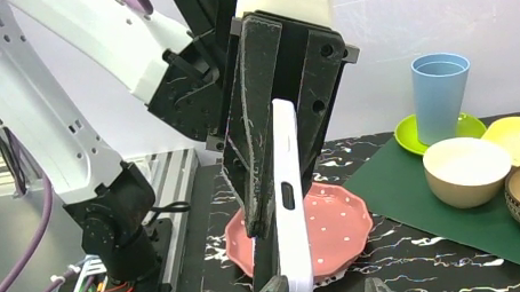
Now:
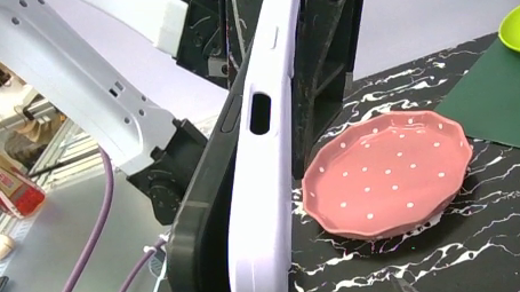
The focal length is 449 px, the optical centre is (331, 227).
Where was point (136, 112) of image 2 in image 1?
[89, 150]
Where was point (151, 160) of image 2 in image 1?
[94, 195]
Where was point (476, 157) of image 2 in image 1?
[374, 228]
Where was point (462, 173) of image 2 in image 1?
[364, 239]
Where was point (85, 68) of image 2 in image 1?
[53, 102]
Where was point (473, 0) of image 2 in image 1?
[376, 104]
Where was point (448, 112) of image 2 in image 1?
[353, 189]
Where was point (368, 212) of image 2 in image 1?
hidden
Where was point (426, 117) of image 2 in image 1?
[336, 190]
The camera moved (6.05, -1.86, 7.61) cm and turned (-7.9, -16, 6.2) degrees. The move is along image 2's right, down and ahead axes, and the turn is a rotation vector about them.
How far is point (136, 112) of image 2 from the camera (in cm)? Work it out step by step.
Match in image 1: (89, 150)
Lens distortion: small
Corrected for the turn = (89, 150) rotated by (7.9, 16, -6.2) degrees = (219, 114)
Shift in x = 219 - 136 = 83 px
Pixels from centre = 219 - 331 = -112 px
Depth = (focal length * move right - pixels from centre * move ahead) / shift = (449 * 6.05 - (-112) * 7.61) / 83 = (2716.45 - (-852.32)) / 83 = 3568.77 / 83 = 43.0 cm
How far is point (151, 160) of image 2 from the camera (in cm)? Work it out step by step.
Match in image 1: (94, 195)
Lens distortion: small
Corrected for the turn = (94, 195) rotated by (7.9, 16, -6.2) degrees = (230, 155)
Shift in x = 230 - 151 = 79 px
Pixels from centre = 230 - 331 = -101 px
Depth = (focal length * move right - pixels from centre * move ahead) / shift = (449 * 6.05 - (-101) * 7.61) / 79 = (2716.45 - (-768.61)) / 79 = 3485.06 / 79 = 44.1 cm
